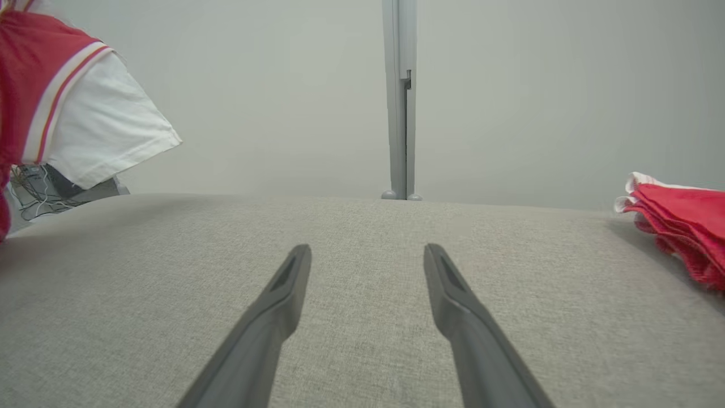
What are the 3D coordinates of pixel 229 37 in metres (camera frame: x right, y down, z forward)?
(-0.302, -0.432, 0.628)

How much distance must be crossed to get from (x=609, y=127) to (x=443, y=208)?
40.3 cm

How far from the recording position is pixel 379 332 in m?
0.176

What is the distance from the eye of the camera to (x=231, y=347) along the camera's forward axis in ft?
0.208

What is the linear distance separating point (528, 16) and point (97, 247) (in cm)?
69.6

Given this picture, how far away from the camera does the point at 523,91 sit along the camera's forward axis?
1.639ft

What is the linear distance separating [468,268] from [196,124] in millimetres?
851

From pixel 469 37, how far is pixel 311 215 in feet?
1.424

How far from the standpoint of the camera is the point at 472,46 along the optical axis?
19.34 inches

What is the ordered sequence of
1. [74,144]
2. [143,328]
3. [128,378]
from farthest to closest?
[74,144] → [143,328] → [128,378]

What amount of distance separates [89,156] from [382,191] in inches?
21.23

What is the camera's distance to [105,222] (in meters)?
0.375

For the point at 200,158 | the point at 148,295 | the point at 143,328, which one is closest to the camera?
the point at 143,328

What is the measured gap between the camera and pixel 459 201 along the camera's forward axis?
2.124 ft

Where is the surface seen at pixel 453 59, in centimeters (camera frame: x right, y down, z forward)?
(17.0, -30.8, 51.1)

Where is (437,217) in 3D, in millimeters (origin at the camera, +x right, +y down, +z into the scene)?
(84, -10, 311)

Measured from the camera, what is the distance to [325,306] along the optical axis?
0.198 m

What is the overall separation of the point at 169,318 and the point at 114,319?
0.156ft

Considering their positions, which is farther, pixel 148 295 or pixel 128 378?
pixel 148 295

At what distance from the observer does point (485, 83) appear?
1.685ft

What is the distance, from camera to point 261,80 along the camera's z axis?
658 millimetres

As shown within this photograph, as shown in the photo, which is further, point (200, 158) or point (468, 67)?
point (200, 158)

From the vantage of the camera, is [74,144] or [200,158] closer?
[74,144]
